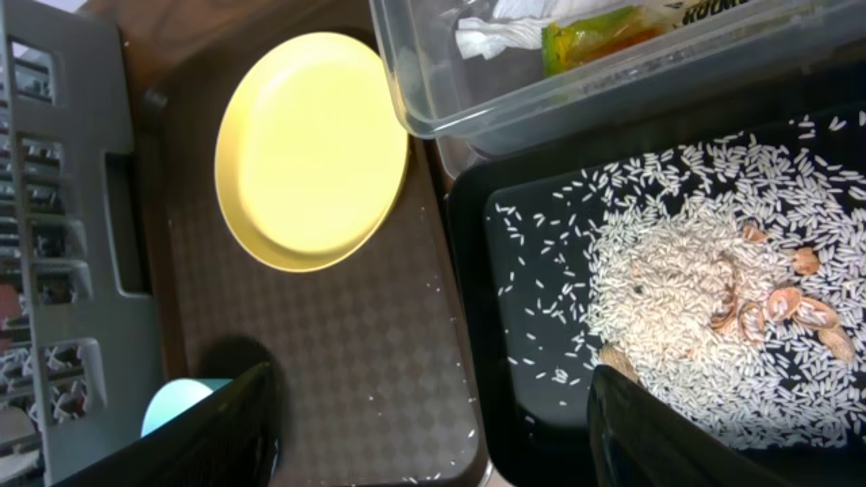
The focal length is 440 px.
TCP correction for the black tray at column 539, row 459 (cm; positive means right and down) = [6.8, 16.5]
left or right from the jaws to the yellow plate at column 311, row 142 = left
end effector to the black tray at column 539, row 459 axial (cm) = 12.0
the brown tray at column 356, row 323 left/right from fingers (cm; count right as positive) = -5.6
approach-axis distance from fingertips to the yellow plate at column 311, row 142 (cm) = 28.5
